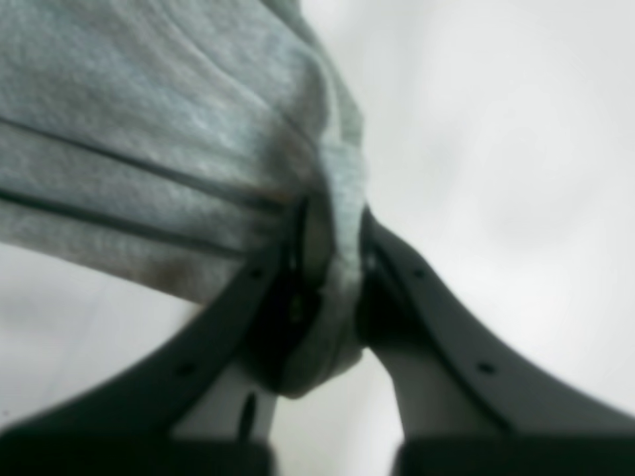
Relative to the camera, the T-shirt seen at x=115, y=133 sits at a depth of 0.13 m.
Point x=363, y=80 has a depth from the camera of 0.16 m.
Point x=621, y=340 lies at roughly 0.17 m from the camera.
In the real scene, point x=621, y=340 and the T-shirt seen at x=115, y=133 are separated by 0.25 m, point to point.
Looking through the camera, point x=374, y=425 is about 0.18 m away.
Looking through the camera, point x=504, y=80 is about 0.16 m away.
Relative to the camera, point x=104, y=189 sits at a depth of 0.14 m.
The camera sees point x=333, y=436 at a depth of 0.18 m.
